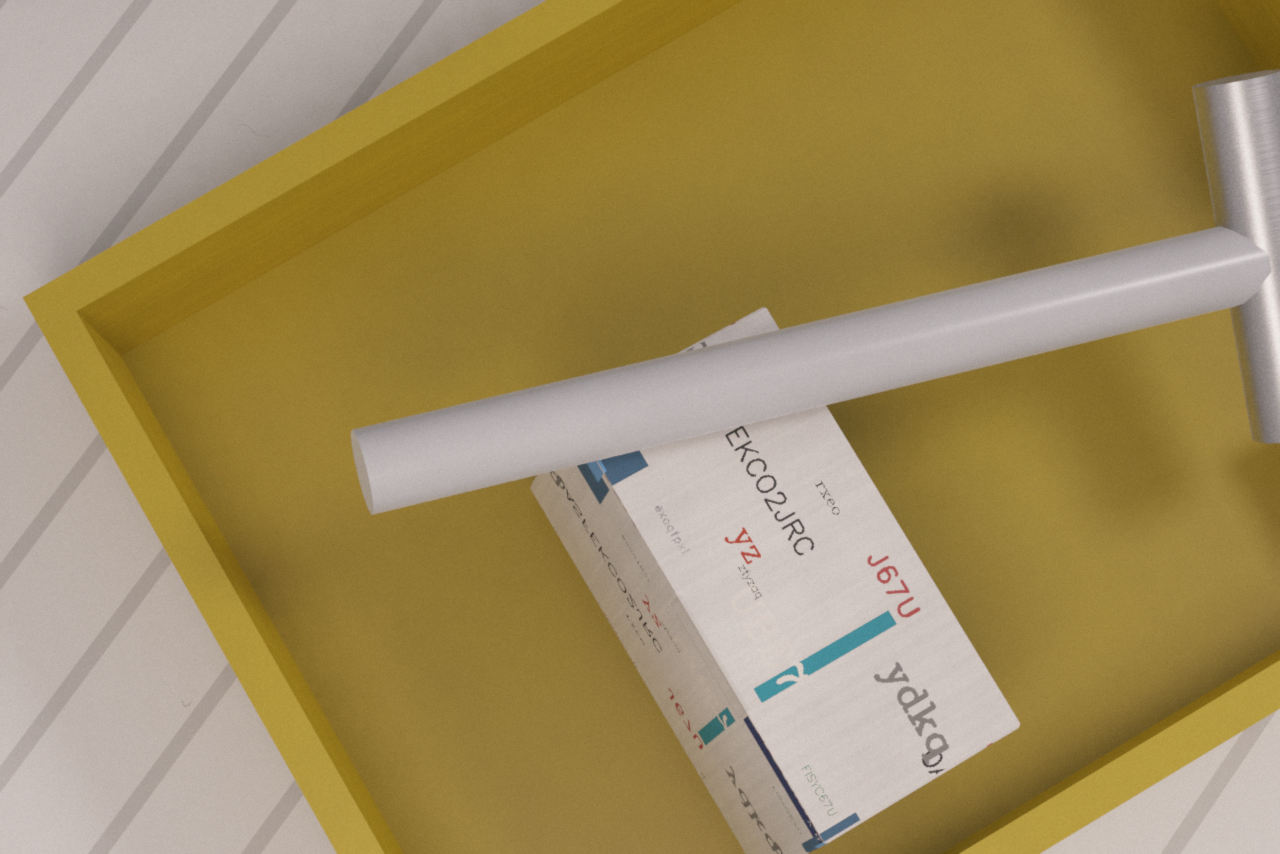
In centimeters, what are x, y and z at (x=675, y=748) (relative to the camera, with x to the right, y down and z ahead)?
(1.1, 10.4, 90.1)

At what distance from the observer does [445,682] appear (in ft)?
2.970

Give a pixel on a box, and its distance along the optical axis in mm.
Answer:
[778,620], 810 mm

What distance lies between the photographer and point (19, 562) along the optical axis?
915mm

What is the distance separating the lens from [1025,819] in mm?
826

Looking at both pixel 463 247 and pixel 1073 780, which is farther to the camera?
pixel 463 247

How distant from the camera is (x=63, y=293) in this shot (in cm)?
85.4

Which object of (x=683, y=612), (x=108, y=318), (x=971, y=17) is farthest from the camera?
(x=971, y=17)

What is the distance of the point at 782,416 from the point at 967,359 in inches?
2.23

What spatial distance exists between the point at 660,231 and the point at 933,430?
112 mm

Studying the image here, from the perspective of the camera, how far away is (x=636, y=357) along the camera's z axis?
0.922 metres

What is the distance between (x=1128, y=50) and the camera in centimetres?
93.9

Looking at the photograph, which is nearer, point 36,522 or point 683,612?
point 683,612

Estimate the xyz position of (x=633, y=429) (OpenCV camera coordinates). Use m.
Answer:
(-0.002, 0.001, 0.796)

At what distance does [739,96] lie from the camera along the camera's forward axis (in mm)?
937

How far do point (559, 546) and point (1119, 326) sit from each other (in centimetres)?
19.9

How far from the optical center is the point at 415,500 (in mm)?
788

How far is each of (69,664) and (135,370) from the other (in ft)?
0.323
